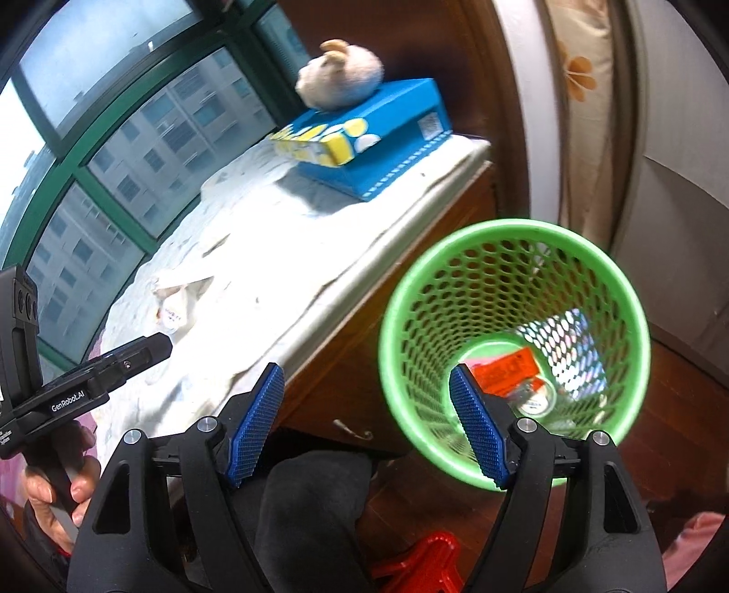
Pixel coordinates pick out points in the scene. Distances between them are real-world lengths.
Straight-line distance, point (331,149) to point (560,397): 446 mm.
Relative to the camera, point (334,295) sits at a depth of 251 mm.
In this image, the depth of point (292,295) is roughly 263 mm.
